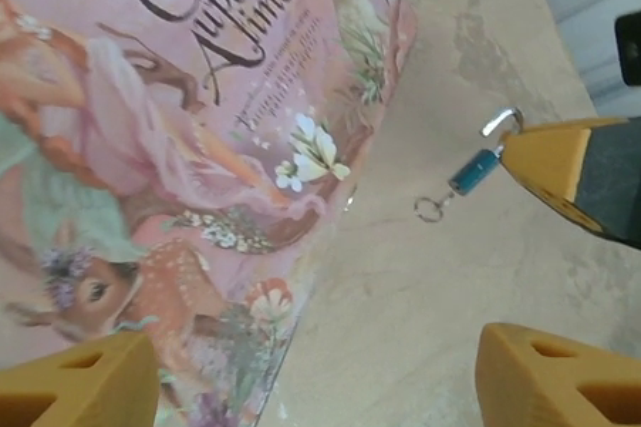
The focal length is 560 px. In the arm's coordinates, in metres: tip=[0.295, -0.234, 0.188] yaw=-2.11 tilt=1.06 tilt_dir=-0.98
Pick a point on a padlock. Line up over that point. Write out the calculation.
Padlock: at (476, 170)
Going straight down, the gripper lands at: (123, 376)
Gap right in the picture ≈ 0.163 m
Gap up in the picture ≈ 0.103 m
Picture right, in the arm's axes = (cos(yaw), sin(yaw)) = (cos(-2.11), sin(-2.11)) = (-0.513, -0.858)
Picture up, in the arm's axes = (-sin(yaw), cos(yaw)) = (0.858, -0.513)
Move = gap right · picture right + gap up · picture up = 0.163 · (-0.513, -0.858) + 0.103 · (0.858, -0.513) = (0.005, -0.193) m
Target = tip + move = (0.295, -0.234) + (0.005, -0.193) = (0.300, -0.427) m
Distance to move = √(0.005² + (-0.193)²) = 0.193 m
Already lined up (within 0.02 m)? 0.193 ≥ 0.02, so no
